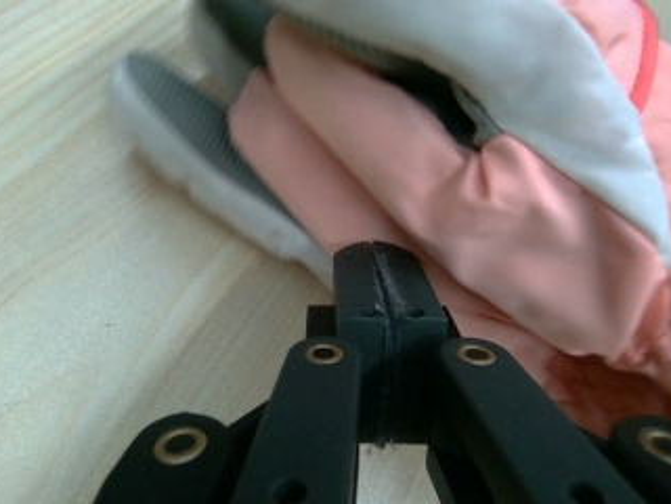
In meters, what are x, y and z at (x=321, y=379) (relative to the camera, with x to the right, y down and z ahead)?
(-0.002, 0.019, 0.067)

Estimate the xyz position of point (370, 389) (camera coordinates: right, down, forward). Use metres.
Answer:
(0.006, 0.025, 0.081)

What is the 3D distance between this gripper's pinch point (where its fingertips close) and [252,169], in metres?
0.05

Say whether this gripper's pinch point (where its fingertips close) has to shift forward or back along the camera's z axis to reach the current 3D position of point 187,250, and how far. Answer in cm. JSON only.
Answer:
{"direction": "forward", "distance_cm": 2.4}

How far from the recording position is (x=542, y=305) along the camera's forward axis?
92 mm

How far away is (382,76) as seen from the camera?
0.309 ft

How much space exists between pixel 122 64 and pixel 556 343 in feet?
0.44

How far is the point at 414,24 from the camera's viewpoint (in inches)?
3.13

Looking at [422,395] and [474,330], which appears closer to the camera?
[422,395]

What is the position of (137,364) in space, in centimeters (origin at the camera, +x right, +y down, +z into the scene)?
(-5.3, 3.0, 12.1)

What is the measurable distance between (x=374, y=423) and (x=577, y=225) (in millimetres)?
54

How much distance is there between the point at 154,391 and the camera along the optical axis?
0.12 m

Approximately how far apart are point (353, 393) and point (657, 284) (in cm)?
6.4

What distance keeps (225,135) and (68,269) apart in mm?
58

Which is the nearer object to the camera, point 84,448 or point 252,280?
point 84,448

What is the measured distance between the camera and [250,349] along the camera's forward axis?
0.429 ft

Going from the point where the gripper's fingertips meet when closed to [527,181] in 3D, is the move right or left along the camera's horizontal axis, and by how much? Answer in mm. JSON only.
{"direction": "right", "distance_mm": 28}

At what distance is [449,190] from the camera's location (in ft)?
0.30

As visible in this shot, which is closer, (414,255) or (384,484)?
(414,255)

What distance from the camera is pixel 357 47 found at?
92 millimetres

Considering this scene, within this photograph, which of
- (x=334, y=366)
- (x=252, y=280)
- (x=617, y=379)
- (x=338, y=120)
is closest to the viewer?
(x=334, y=366)

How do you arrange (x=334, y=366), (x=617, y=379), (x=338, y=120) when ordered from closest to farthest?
(x=334, y=366) < (x=338, y=120) < (x=617, y=379)

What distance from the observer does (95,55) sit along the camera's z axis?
0.16 m

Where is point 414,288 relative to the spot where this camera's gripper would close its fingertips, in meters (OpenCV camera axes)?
(0.007, 0.000, -0.025)

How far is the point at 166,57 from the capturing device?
166 millimetres

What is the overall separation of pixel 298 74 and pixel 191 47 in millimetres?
97
